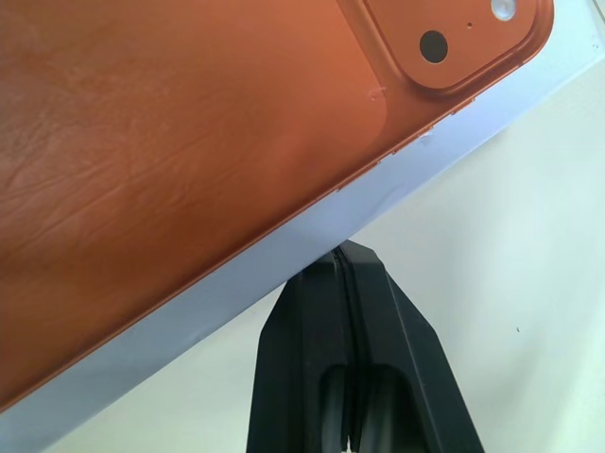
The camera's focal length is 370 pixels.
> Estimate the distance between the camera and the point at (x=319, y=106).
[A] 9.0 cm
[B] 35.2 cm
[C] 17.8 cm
A
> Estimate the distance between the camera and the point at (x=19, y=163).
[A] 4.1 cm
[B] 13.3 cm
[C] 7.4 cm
C
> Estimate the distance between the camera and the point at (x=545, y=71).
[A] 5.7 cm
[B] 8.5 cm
B
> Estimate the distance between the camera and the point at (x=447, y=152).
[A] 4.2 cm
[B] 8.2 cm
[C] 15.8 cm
B
